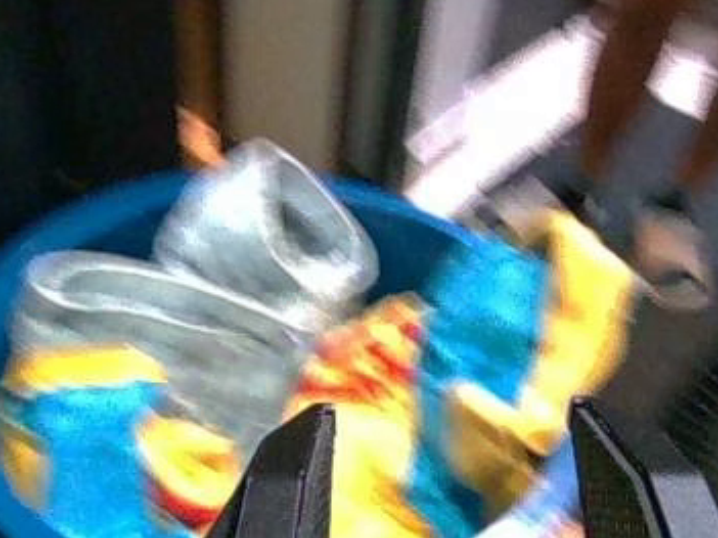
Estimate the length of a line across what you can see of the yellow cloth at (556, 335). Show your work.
True span ≈ 14.7 cm
Endpoints: (476, 489), (603, 246)
Span in pixels = √((603 - 476)² + (489 - 246)²) = 274 px
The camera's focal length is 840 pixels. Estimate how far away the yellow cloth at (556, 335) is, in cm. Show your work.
Depth = focal length · true span / span in pixels = 840 · 14.7 / 274 = 45.1 cm
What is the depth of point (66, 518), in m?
0.361
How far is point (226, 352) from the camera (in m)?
0.445
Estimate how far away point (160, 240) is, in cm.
49.8
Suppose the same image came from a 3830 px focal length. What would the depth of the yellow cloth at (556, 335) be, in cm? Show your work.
Depth = focal length · true span / span in pixels = 3830 · 14.7 / 274 = 205.5 cm
